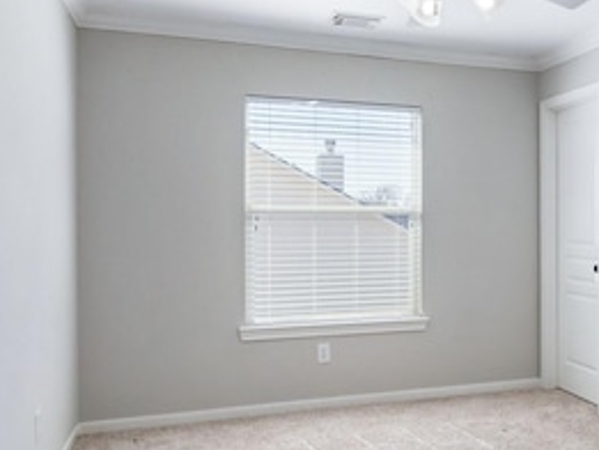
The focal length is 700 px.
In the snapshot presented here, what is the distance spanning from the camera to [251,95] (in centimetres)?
441

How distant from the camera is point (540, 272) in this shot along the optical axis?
4791 millimetres

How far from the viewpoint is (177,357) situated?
14.2 feet

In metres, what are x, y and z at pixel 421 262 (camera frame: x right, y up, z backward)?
(0.84, -0.26, -4.66)

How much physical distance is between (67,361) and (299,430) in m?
1.29

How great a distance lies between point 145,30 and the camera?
4.28 m

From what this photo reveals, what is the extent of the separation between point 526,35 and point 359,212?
156 cm

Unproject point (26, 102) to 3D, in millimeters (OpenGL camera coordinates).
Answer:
(-1020, 476, -2893)

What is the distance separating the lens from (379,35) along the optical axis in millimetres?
4338

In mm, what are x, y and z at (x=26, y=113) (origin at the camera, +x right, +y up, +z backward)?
(-1021, 432, -2896)

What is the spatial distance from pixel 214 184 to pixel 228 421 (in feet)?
4.68

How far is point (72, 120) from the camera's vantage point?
4035 mm

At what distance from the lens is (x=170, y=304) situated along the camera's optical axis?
433 centimetres

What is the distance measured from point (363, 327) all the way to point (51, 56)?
241 centimetres

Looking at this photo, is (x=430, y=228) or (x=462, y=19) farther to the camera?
(x=430, y=228)

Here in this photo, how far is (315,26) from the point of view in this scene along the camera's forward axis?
4184 mm

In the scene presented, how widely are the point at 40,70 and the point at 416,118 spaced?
2.39 m

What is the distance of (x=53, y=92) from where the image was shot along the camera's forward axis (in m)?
3.48

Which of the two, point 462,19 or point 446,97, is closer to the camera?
point 462,19

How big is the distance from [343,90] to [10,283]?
8.25ft
